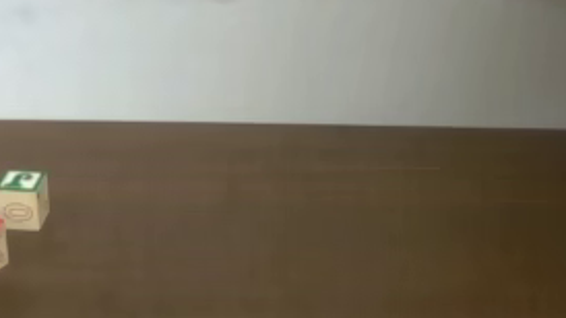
Along the optical axis, the spot at pixel (564,36) is offset behind the spot at pixel (356,230) by 184 millimetres.
The distance between the lens and the spot at pixel (137,40) is 594 millimetres.
The distance from the camera to the spot at pixel (162,257) is 429 millimetres.
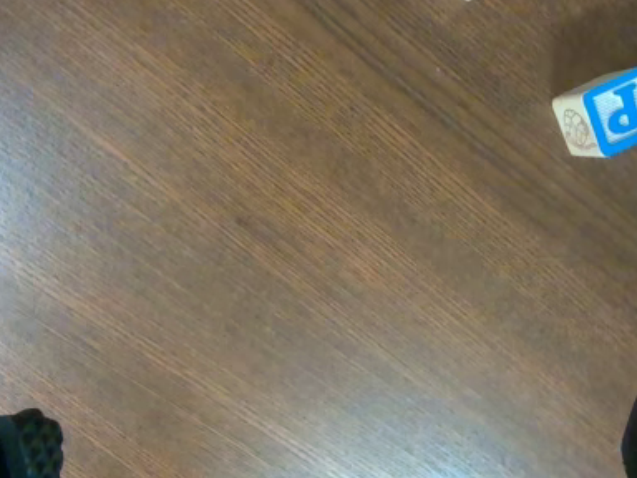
The distance between the lens and the spot at pixel (233,198) is 263 millimetres.
The distance from the camera to the spot at pixel (553,203) is 266 millimetres.
